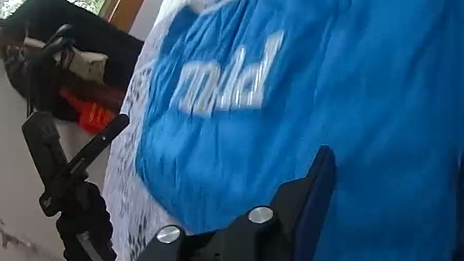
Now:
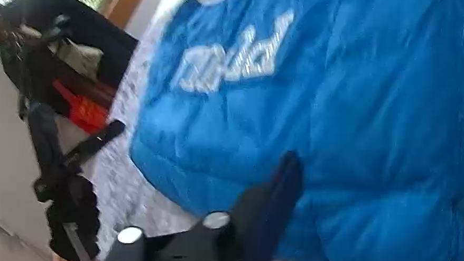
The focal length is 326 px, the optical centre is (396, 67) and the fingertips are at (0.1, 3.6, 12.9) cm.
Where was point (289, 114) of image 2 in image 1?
[276, 153]
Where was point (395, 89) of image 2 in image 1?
[387, 132]
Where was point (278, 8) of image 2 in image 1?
[268, 27]
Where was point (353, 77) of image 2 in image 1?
[340, 118]
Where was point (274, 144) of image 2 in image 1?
[260, 186]
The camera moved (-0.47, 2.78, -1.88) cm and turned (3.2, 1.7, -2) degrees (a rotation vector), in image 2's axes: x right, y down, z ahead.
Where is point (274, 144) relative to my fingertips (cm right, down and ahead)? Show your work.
In image 1: (260, 186)
Lens distortion: too large to triangulate
Estimated depth: about 16.8 cm
Right of the camera: about -6.8 cm
Down from the camera: about 4.3 cm
From the fingertips = (right, down, depth) - fingertips = (-6.8, 4.3, 16.8) - (0.1, 3.6, 12.9) = (-6.9, 0.7, 3.9) cm
Between the fingers? no
